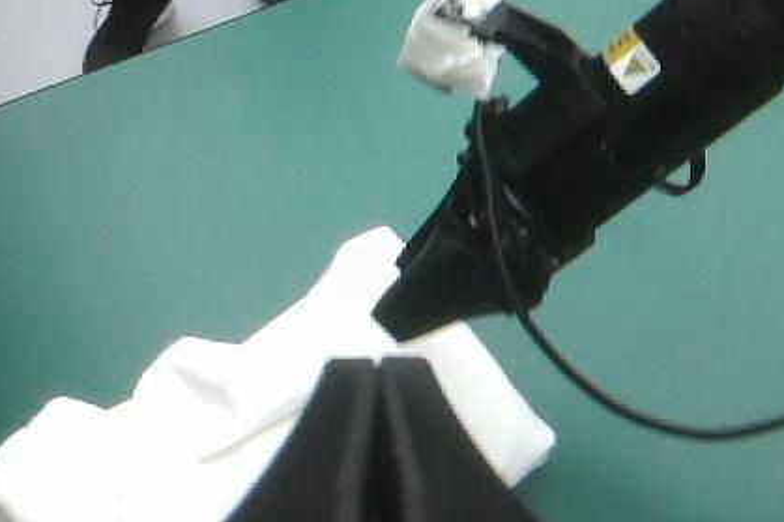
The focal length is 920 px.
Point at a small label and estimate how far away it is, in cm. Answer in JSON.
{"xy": [633, 66], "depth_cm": 36.2}
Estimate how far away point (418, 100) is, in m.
0.677
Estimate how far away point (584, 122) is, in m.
0.366
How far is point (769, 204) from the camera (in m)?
0.626
